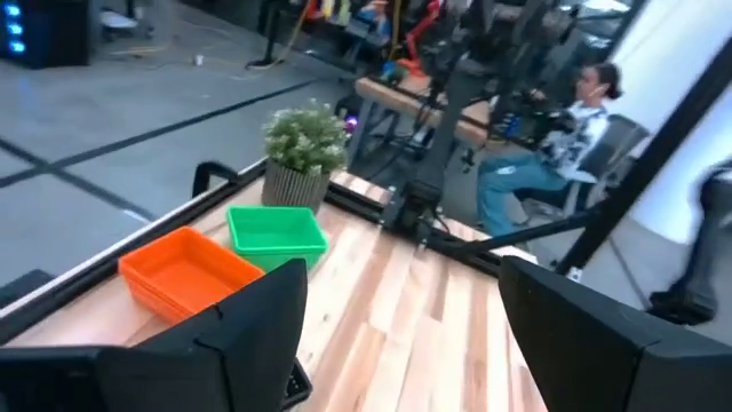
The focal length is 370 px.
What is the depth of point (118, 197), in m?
1.963
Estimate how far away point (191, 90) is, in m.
3.471
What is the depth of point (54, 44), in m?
2.922
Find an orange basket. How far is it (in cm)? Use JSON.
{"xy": [184, 272], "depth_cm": 57.0}
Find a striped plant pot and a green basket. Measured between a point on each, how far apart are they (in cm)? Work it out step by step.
Striped plant pot: at (293, 189), depth ≈ 75.5 cm
Green basket: at (278, 236), depth ≈ 70.7 cm
Offset across the image ≈ 9.4 cm
Depth offset = 75.5 − 70.7 = 4.8 cm
Distance = √(offset across the image² + depth offset²) = √(9.4² + 4.8²) = 10.6 cm
